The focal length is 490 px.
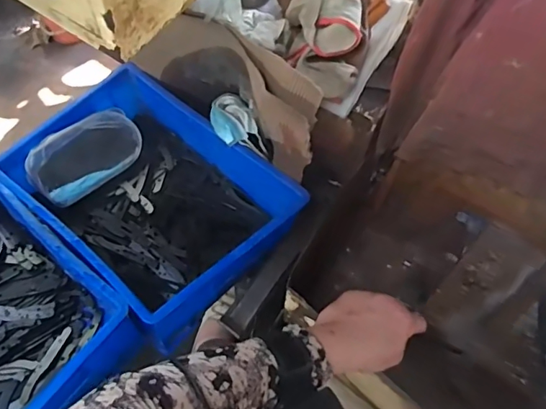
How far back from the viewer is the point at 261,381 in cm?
42.6

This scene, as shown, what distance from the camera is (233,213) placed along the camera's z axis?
820mm

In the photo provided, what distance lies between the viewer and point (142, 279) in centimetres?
75.6

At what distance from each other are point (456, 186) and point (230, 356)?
0.337 metres

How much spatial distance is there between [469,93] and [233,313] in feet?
1.372

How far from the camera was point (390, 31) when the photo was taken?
2.223ft

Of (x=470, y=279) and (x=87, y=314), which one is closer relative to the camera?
(x=470, y=279)

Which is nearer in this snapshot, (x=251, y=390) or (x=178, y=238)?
(x=251, y=390)

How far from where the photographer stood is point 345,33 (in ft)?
2.044

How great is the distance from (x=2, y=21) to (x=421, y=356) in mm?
1969

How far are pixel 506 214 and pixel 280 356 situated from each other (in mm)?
313

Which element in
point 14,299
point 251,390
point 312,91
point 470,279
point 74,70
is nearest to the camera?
point 251,390

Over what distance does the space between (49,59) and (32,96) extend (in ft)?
0.661

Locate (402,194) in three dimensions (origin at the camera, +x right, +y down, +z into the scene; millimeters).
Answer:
(168, -13, 684)

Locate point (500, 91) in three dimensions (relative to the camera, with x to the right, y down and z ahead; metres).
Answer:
(0.221, -0.111, 0.518)

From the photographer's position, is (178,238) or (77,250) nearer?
(77,250)

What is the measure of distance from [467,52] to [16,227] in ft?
2.266

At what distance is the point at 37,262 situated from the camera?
750 millimetres

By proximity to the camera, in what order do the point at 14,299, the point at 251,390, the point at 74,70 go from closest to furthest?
the point at 251,390 < the point at 14,299 < the point at 74,70

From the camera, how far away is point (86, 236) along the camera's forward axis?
2.555 ft

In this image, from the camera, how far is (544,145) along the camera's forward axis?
1.719 ft

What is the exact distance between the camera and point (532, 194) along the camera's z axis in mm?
549

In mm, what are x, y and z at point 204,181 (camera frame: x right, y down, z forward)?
(-123, -40, 859)
